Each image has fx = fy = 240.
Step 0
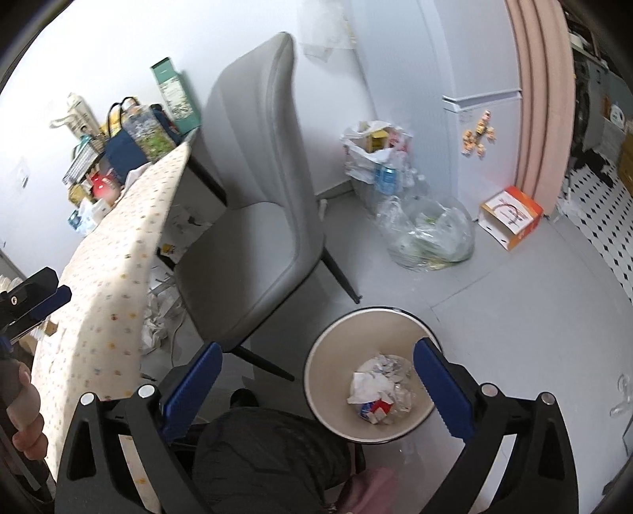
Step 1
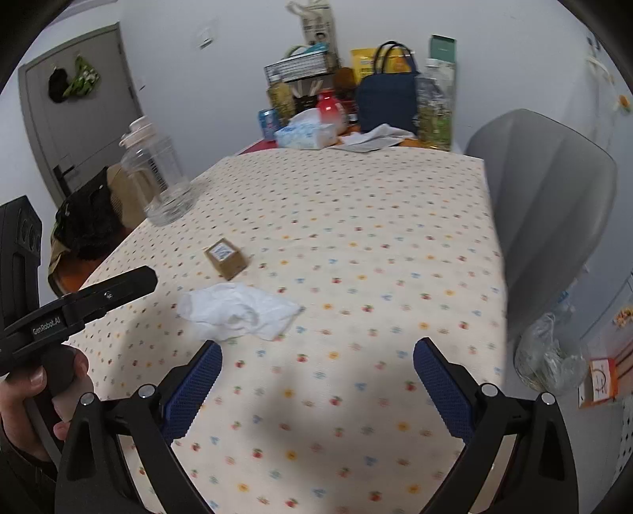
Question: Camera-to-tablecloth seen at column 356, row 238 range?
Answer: Approx. 28.6 cm.

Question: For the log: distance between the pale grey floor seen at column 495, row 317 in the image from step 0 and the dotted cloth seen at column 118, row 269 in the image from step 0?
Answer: Approx. 99.0 cm.

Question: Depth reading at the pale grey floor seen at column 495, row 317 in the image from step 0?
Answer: Approx. 67.6 cm.

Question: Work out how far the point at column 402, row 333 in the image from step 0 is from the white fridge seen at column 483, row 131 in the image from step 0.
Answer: Approx. 72.1 cm.

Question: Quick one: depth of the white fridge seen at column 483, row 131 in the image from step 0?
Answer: Approx. 57.0 cm.

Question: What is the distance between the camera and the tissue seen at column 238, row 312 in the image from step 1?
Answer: Approx. 22.7 cm.

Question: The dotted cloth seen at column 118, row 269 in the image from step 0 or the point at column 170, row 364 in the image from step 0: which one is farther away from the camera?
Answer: The point at column 170, row 364 in the image from step 0.

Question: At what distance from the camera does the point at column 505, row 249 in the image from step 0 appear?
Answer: Approx. 78.8 cm.

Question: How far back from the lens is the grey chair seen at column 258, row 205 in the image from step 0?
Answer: Approx. 74.1 cm.

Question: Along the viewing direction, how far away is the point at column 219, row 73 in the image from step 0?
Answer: Approx. 67.7 cm.

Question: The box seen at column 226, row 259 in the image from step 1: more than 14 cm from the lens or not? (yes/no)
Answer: Yes.

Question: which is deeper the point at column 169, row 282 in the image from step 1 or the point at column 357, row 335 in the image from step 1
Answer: The point at column 169, row 282 in the image from step 1.

